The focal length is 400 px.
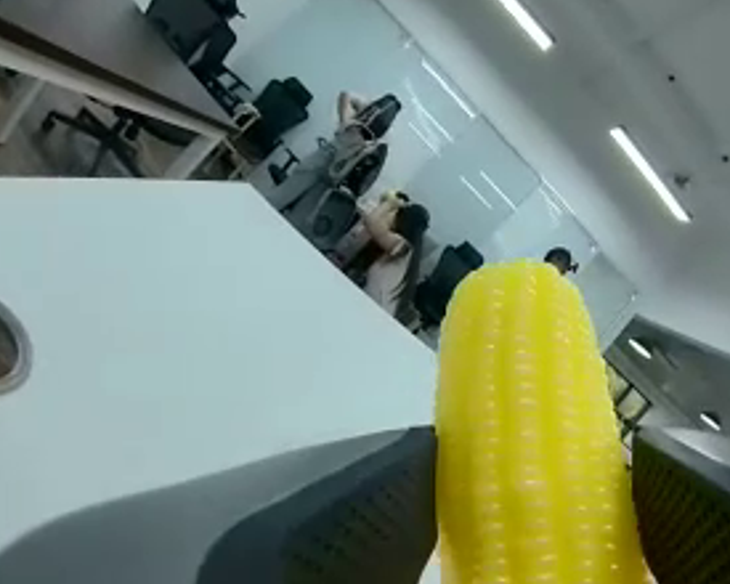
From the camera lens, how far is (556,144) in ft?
13.331

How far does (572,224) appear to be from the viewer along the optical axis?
423.5 centimetres

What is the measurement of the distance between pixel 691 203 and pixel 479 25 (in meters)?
3.571

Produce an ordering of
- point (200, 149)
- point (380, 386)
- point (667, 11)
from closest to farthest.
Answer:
point (380, 386) < point (200, 149) < point (667, 11)

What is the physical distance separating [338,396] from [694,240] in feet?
18.546

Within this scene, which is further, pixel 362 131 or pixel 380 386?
pixel 362 131

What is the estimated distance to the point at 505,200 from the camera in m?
4.258

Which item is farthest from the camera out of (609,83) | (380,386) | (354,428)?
(609,83)

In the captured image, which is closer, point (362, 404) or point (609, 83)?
point (362, 404)

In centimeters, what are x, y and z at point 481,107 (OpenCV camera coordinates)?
(119.5, -206.9, 406.7)

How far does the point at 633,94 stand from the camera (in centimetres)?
332.5

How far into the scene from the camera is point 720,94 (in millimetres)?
2347

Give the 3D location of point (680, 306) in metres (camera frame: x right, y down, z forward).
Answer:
(3.646, 0.302, 3.756)

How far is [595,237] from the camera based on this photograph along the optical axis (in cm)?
423.7

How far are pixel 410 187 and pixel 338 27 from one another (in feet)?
6.443

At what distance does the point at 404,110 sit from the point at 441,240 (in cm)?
150.2

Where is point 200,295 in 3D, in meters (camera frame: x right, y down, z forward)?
(-0.171, 0.006, 0.443)

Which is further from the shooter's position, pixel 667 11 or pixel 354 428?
pixel 667 11

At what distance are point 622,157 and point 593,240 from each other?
1.139m

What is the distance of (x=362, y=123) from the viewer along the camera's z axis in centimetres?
283.7

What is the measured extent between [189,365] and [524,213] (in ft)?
14.656

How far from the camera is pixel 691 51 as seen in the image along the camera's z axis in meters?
2.314

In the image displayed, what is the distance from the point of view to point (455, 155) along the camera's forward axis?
13.805 feet
